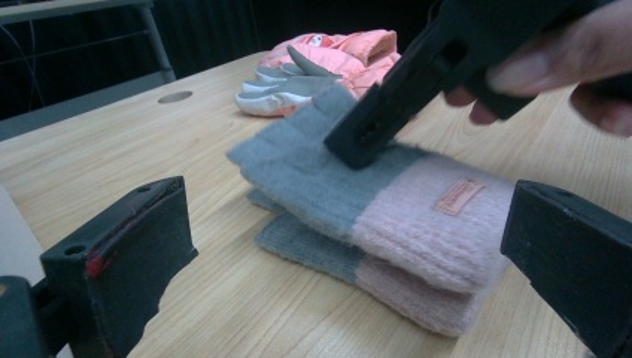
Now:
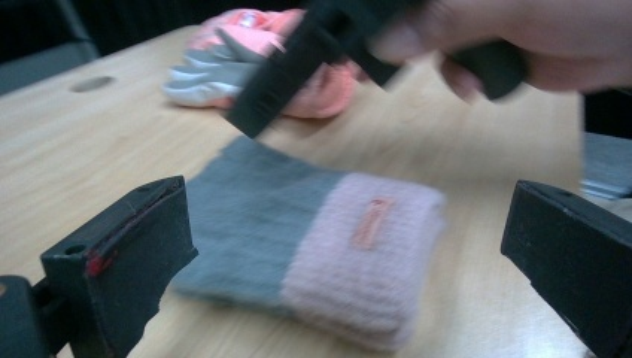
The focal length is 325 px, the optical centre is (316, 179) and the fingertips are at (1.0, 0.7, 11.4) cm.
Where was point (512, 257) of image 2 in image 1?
[592, 249]
